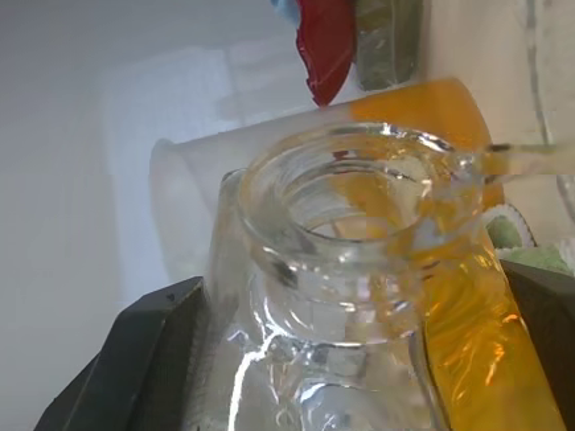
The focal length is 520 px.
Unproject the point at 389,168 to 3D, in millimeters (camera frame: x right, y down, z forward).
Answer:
(19, -9, 99)

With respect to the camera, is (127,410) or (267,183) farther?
(267,183)

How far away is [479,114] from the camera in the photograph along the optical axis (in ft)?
1.257

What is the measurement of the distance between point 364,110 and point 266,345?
0.355 metres

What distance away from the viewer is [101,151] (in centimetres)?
86.8

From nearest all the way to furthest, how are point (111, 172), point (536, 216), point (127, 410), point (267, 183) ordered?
1. point (127, 410)
2. point (267, 183)
3. point (536, 216)
4. point (111, 172)

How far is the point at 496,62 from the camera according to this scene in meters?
0.333

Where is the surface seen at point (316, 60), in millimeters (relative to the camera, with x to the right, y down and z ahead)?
(25, -134, 455)

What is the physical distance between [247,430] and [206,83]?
861 millimetres

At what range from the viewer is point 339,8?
43.3cm

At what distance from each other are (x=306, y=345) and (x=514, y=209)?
0.324 meters

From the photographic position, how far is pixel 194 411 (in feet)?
0.246

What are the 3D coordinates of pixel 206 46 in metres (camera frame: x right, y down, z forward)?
(-0.137, -0.287, 0.905)

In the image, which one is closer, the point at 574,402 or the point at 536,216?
the point at 574,402

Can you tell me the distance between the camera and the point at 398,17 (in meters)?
0.458

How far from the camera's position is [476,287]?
8.2 centimetres

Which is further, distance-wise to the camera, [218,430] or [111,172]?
[111,172]

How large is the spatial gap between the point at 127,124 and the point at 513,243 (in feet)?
2.263

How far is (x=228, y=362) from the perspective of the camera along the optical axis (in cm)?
7.9

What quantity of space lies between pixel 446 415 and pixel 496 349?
0.043ft

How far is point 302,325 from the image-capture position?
7.9cm

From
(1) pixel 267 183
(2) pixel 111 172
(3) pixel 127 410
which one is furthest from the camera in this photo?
(2) pixel 111 172
